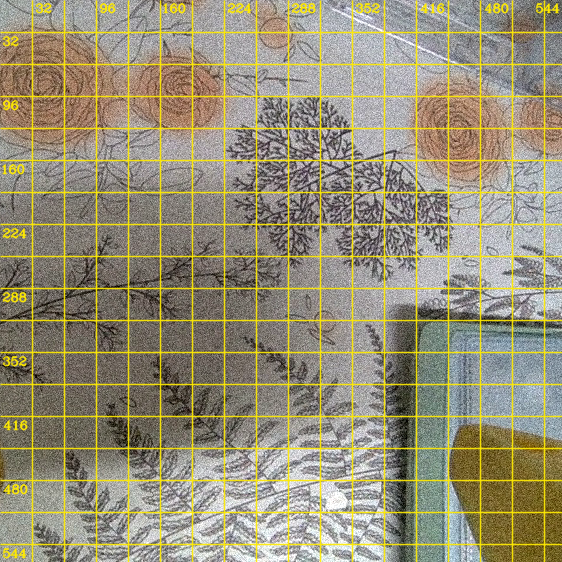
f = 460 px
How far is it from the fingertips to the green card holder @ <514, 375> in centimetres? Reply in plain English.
The gap between the jaw tips and the green card holder @ <514, 375> is about 11.2 centimeters.

